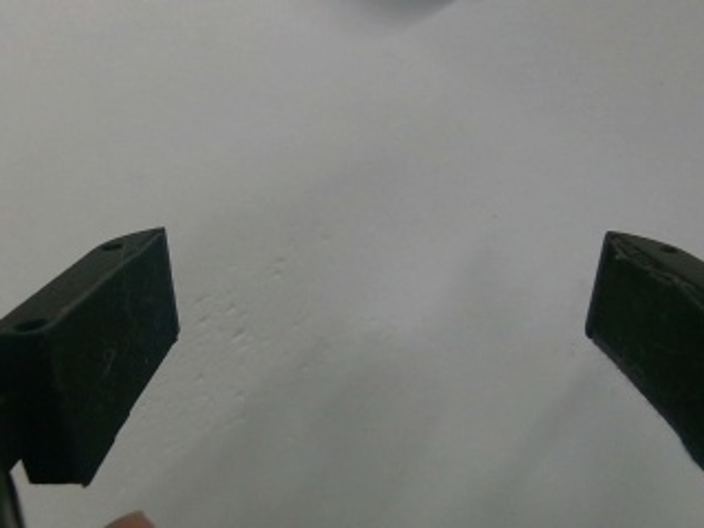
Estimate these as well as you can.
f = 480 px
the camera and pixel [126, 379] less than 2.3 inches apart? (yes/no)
No

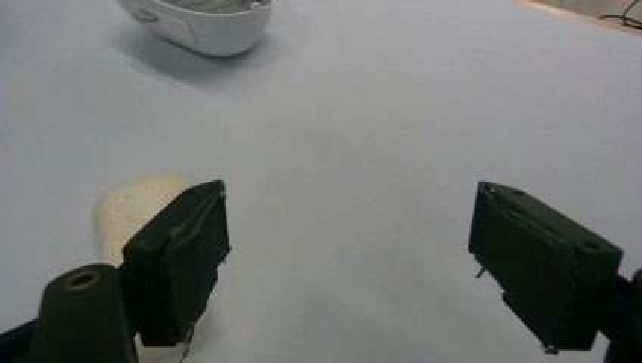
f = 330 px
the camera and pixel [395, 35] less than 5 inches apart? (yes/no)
No

